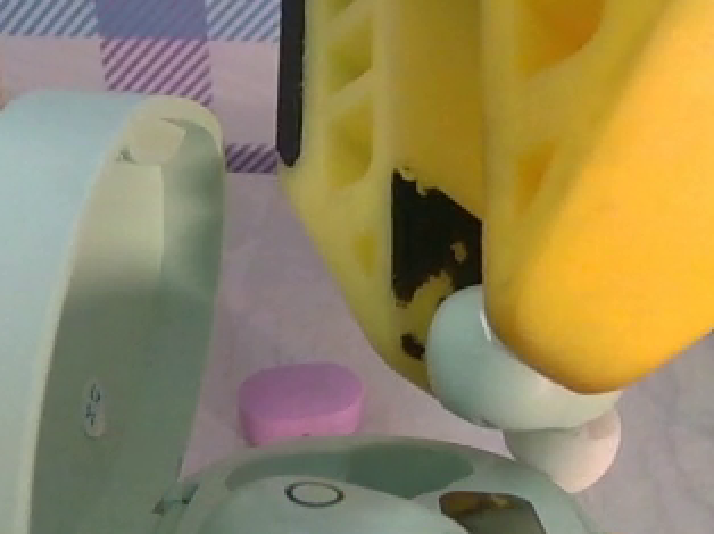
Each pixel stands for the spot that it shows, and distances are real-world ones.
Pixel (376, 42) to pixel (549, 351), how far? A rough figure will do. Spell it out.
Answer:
forty-three millimetres
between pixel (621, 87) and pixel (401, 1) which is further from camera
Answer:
pixel (401, 1)
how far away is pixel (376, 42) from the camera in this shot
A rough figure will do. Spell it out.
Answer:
one hundred millimetres
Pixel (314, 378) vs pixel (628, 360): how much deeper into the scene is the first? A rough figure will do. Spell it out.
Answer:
three hundred fifty-seven millimetres
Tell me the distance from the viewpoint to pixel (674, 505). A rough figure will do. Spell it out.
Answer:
four hundred millimetres
